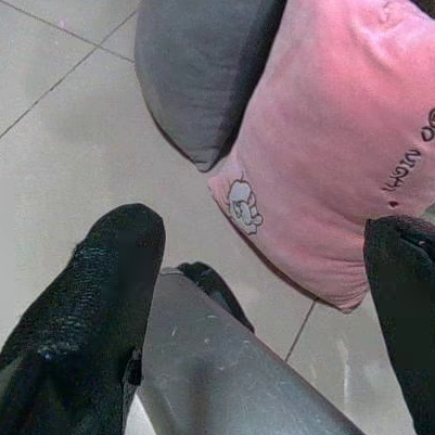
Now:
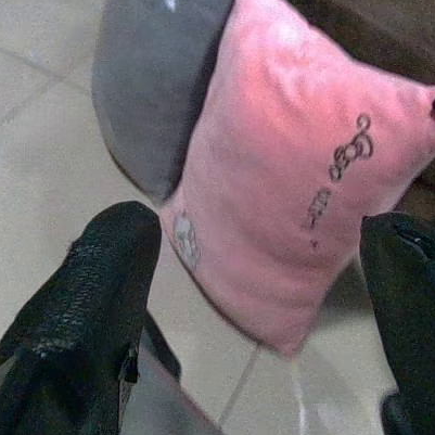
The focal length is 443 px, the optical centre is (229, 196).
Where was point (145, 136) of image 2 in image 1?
[192, 103]
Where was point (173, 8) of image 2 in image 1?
out of view
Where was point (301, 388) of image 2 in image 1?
[352, 352]
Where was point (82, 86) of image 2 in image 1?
[122, 54]
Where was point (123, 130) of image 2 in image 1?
[168, 98]
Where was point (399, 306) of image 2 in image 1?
on the gripper
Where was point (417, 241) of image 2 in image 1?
on the gripper
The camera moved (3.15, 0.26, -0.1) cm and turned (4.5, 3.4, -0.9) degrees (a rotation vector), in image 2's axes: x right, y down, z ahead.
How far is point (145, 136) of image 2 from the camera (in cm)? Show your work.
Same point in image 1: (192, 103)
Lens distortion: small
Without the rotation = (192, 103) rotated by (-4.5, -3.4, 0.9) degrees = (167, 138)
Disparity in x = 167 - 145 = 22 px
Pixels from centre = 167 - 229 = -62 px
Depth = (focal length * move right - pixels from centre * move ahead) / disparity = (443 * 3.15 - (-62) * (-0.1)) / 22 = (1395.45 - 6.2) / 22 = 1389.25 / 22 = 63.1 cm
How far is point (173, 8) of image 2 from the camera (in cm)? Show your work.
Same point in image 1: out of view, so can't triangulate
Depth by eye ~ 49.9 cm
